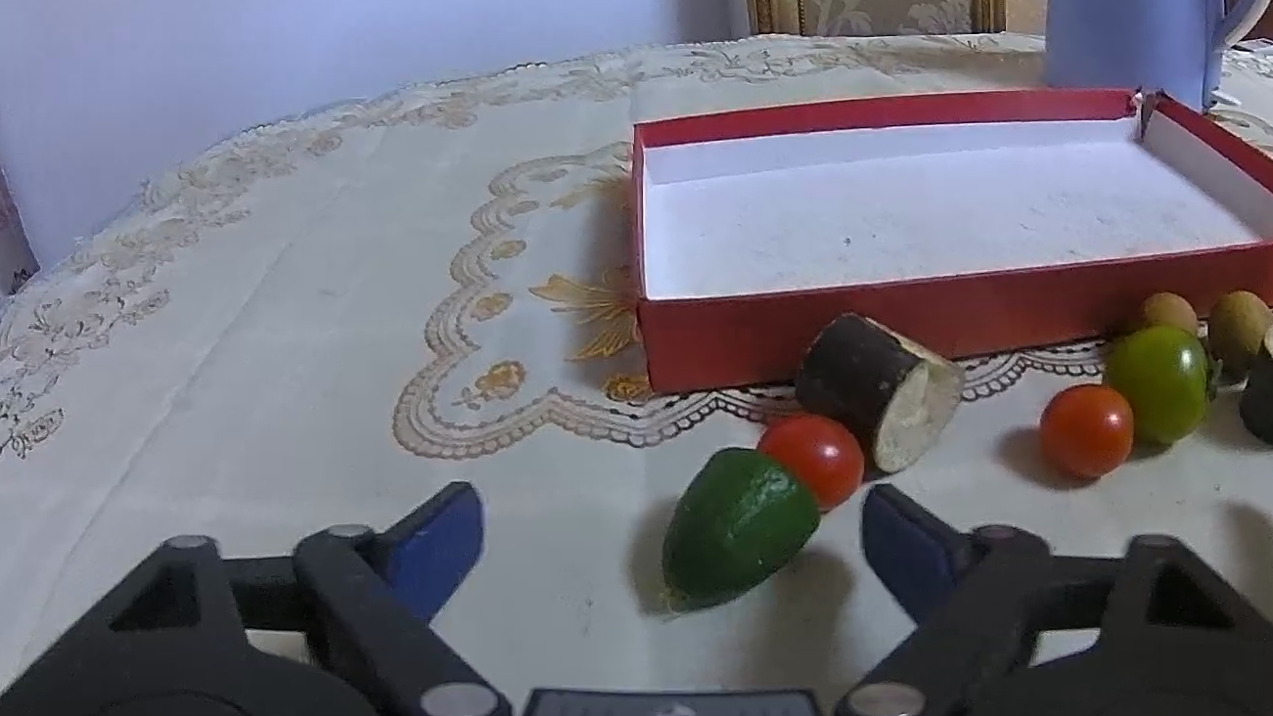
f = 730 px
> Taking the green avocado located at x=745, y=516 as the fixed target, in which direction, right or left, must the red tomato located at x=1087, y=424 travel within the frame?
left
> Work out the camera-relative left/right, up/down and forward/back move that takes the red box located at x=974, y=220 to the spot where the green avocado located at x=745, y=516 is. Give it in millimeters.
left 123 mm, down 89 mm, back 158 mm
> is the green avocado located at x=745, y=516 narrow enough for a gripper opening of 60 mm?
yes
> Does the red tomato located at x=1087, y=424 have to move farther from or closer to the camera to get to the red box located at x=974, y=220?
farther
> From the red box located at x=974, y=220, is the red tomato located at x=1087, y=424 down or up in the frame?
down
